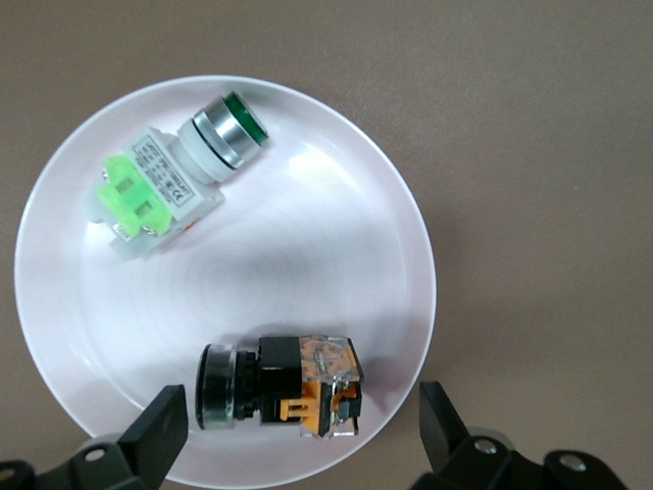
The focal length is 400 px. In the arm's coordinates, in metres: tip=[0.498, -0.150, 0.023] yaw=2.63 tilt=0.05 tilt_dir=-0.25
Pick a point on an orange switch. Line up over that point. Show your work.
Orange switch: at (281, 386)
Where the gripper would land: (302, 390)
Offset right in the picture ≈ -0.008 m
Offset up in the picture ≈ 0.005 m
Picture right, in the arm's axes = (cos(yaw), sin(yaw)) = (cos(2.63), sin(2.63)) = (-0.872, 0.490)
Picture up, in the arm's axes = (-sin(yaw), cos(yaw)) = (-0.490, -0.872)
Move = offset right · picture right + offset up · picture up = -0.008 · (-0.872, 0.490) + 0.005 · (-0.490, -0.872) = (0.005, -0.008) m
New position = tip + move = (0.498, -0.150) + (0.005, -0.008) = (0.503, -0.158) m
Length of the move = √(0.005² + (-0.008)²) = 0.009 m
Already lined up (within 0.02 m)? 0.009 < 0.02, so yes
